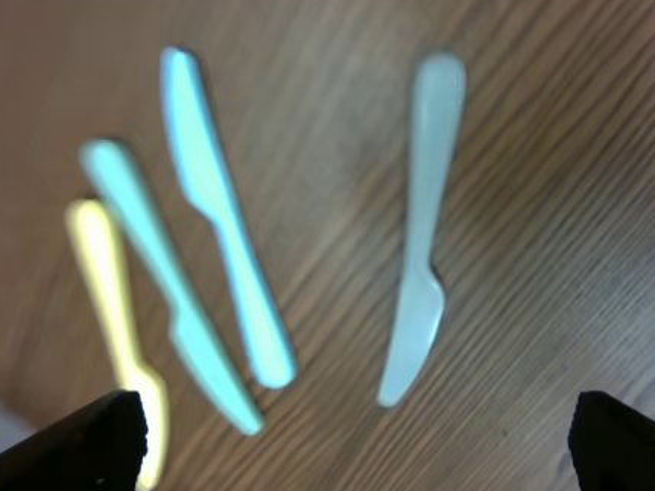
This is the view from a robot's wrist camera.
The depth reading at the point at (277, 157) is 237 mm.
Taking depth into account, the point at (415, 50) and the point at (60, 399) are 285 mm apart.
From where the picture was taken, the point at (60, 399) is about 307 mm away.
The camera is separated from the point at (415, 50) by 211 mm.
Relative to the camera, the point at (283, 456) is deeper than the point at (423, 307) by 42 mm.
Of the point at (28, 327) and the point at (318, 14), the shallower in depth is the point at (318, 14).
